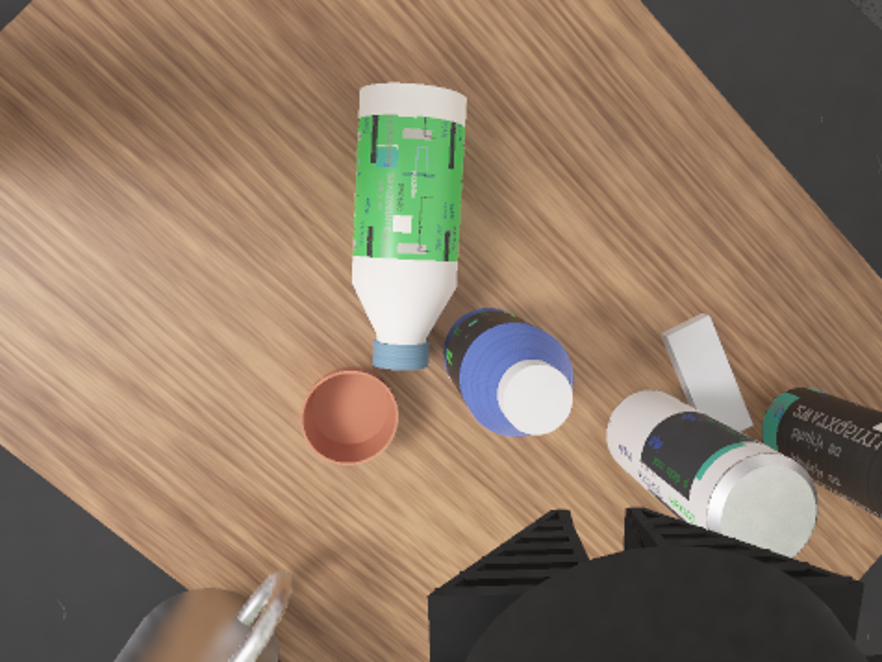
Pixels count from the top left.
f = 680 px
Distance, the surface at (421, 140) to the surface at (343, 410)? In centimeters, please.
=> ~16.1 centimeters
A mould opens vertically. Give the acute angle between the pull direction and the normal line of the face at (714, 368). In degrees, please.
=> ~0 degrees
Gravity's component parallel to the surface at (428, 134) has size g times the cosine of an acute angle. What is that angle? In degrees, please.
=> ~76 degrees
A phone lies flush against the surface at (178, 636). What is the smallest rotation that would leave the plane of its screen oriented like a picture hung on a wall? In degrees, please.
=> ~2 degrees
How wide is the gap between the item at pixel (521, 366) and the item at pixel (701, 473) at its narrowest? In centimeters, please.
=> ~5.9 centimeters
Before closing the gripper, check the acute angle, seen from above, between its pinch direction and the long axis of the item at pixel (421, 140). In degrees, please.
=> ~86 degrees
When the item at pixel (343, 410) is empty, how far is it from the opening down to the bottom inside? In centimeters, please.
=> ~2.5 centimeters
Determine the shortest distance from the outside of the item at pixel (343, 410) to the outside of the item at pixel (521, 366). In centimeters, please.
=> ~3.3 centimeters
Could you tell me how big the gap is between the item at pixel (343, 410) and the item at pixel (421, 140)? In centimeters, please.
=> ~0.6 centimeters
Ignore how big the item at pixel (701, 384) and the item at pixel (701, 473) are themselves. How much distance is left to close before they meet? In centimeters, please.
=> ~0.6 centimeters
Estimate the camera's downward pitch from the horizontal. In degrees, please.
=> ~80 degrees
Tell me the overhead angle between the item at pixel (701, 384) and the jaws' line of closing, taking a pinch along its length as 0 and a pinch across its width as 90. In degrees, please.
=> ~67 degrees
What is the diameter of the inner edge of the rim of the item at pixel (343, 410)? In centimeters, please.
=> ~4.9 centimeters
